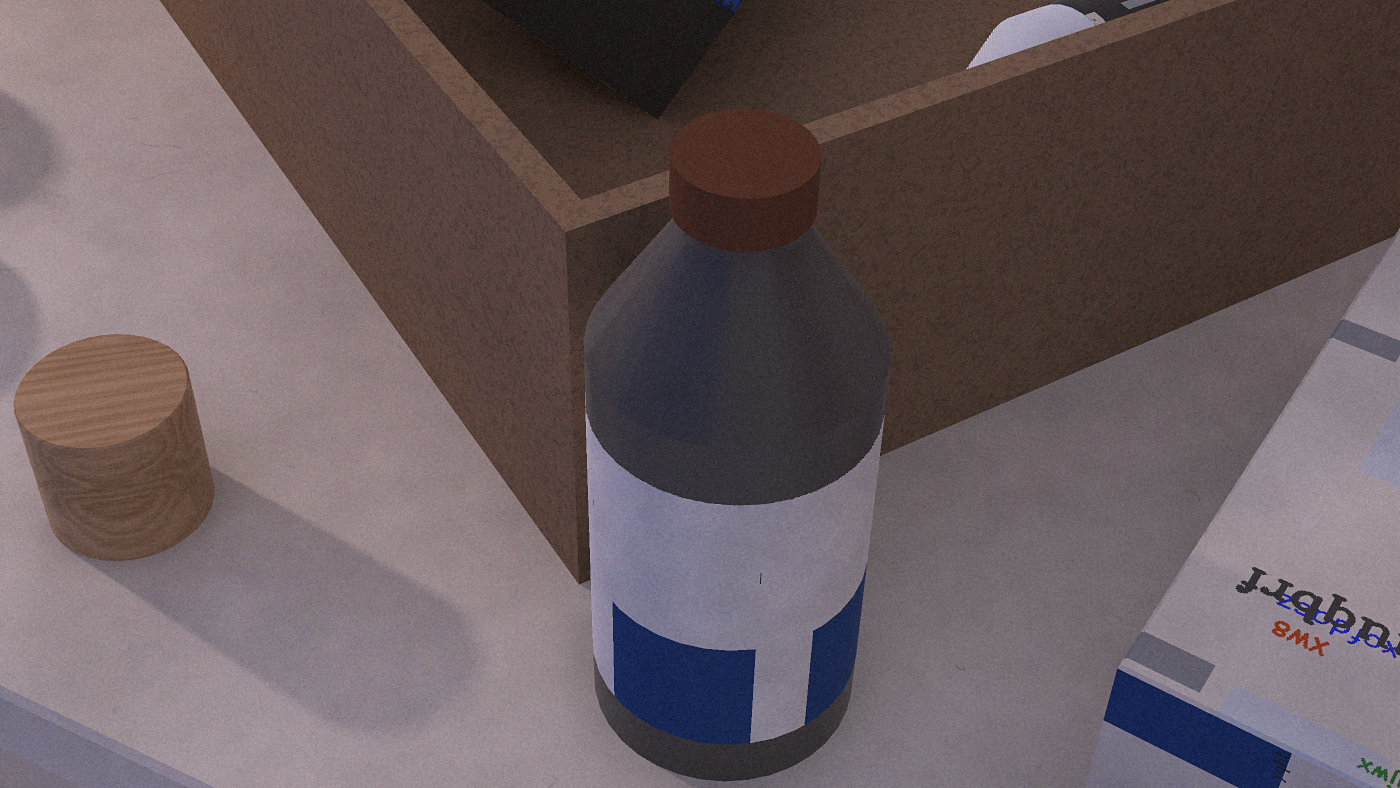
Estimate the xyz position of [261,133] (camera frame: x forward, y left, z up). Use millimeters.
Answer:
(644, 150, 89)

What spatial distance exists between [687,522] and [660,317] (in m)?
0.046

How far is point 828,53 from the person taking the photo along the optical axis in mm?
690

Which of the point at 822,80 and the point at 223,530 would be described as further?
the point at 822,80

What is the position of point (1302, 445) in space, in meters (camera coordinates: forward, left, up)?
(0.443, -0.141, -0.012)

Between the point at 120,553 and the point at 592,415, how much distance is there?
17.0 centimetres

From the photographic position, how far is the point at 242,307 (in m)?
0.585

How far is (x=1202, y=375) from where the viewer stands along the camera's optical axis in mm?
571

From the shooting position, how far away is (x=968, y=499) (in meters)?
0.531

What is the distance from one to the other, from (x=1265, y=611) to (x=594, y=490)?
14.8cm

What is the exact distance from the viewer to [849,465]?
400mm

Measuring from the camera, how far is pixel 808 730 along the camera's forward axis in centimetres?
45.8

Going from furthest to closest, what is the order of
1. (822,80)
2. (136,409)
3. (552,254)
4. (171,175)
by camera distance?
(822,80)
(171,175)
(136,409)
(552,254)

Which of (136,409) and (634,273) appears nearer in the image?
(634,273)

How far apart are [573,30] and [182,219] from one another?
14.5 cm

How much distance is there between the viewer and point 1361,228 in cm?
60.8

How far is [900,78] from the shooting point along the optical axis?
2.228ft

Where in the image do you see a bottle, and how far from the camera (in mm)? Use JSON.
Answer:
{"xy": [732, 462], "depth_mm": 385}
